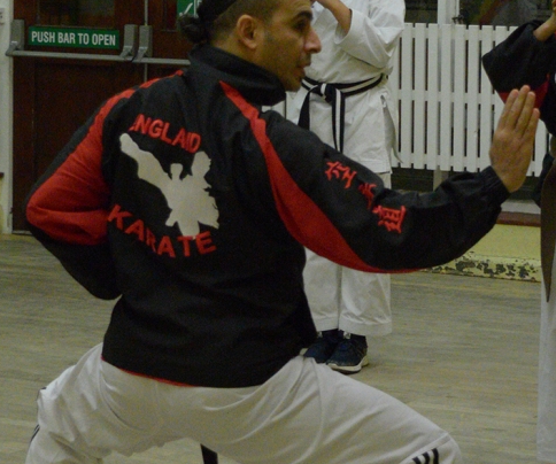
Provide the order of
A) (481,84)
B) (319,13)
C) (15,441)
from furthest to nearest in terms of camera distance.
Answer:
(481,84)
(319,13)
(15,441)

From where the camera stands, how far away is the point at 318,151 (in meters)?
2.99

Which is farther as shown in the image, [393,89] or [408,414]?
[393,89]

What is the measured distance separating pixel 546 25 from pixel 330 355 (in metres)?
2.19

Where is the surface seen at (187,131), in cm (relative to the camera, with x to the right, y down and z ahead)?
(-17, -19, 309)

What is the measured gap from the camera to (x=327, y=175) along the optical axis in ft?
9.68

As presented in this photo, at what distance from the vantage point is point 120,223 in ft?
10.5

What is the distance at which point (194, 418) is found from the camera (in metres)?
3.11

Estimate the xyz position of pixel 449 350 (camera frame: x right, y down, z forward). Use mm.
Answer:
(708, 491, 6539)

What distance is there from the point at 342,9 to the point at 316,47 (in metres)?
2.53

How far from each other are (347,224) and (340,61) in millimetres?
3164

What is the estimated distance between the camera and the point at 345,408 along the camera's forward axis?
121 inches

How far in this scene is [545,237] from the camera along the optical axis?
4531mm

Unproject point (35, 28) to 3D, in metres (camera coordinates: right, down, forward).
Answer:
(-1.43, -1.20, 9.48)

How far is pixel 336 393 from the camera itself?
10.1 ft

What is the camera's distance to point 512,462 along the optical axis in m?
4.93

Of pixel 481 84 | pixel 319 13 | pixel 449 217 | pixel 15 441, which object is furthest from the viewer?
pixel 481 84

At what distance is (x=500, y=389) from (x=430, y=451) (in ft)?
9.33

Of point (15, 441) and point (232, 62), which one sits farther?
point (15, 441)

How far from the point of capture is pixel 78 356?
624cm

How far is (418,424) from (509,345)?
3.62 m

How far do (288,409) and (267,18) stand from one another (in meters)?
0.77

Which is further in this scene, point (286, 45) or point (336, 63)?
point (336, 63)
